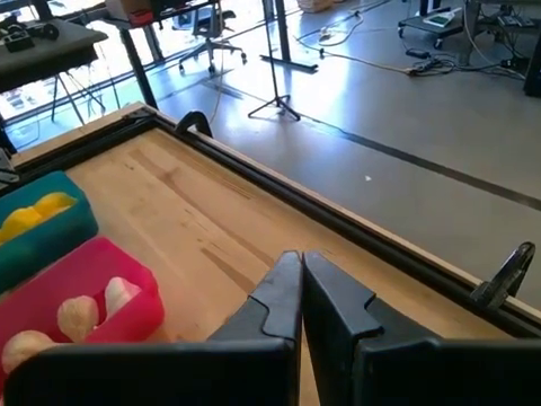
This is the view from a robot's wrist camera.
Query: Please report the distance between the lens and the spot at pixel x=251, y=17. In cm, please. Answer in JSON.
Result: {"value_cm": 369.2}
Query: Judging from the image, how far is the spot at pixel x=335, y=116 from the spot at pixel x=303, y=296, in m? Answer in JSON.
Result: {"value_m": 2.551}
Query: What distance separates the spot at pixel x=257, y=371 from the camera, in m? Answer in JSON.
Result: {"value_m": 0.034}
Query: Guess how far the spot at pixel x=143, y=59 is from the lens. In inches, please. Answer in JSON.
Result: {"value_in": 143.7}
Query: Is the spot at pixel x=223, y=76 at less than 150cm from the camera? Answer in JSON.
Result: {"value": false}
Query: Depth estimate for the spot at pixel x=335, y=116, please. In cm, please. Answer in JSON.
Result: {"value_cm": 251.7}
